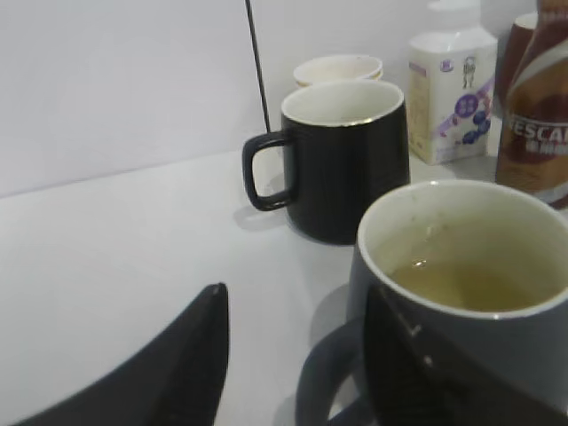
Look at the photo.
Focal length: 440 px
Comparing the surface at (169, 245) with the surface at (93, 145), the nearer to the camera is the surface at (169, 245).
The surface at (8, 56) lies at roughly 361 millimetres from the camera.
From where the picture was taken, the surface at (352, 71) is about 374 millimetres away.
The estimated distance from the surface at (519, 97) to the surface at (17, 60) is 383 millimetres.
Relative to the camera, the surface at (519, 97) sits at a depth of 280 millimetres.
